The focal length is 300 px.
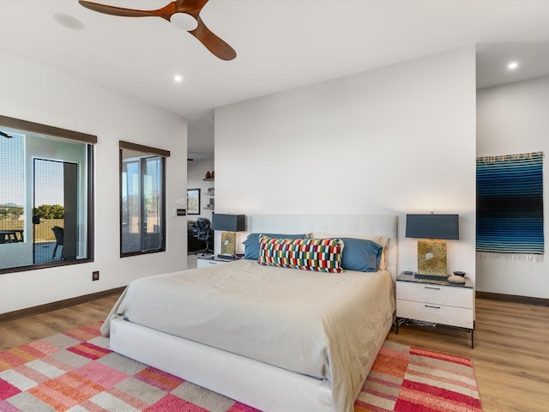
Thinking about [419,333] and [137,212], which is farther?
[137,212]

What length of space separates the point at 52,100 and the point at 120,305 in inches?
106

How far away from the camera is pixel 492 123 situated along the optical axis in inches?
155

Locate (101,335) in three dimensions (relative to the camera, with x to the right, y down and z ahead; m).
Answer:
(-1.63, 1.22, 2.79)

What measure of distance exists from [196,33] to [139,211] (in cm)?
331

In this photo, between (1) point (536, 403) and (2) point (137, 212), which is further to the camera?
(2) point (137, 212)

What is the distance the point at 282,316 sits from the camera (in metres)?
1.71

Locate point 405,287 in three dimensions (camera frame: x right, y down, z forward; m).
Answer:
(1.23, 0.77, 2.79)

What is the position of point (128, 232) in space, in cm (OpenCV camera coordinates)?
(-223, 40, 452)

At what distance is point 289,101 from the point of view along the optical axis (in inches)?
159

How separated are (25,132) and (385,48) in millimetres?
4074

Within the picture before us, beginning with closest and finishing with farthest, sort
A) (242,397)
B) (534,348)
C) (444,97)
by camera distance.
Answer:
1. (242,397)
2. (534,348)
3. (444,97)

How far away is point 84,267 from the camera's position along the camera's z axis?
384 centimetres

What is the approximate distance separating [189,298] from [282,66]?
270cm

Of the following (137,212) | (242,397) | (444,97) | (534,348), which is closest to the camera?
(242,397)

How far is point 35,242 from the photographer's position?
352 cm

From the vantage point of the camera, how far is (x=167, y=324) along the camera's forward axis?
2133mm

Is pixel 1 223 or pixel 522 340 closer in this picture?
pixel 522 340

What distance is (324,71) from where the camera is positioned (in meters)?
3.53

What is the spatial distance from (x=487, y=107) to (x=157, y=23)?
163 inches

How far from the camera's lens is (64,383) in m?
2.03

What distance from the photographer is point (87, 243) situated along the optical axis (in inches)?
155

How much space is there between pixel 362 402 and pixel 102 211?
3825 mm
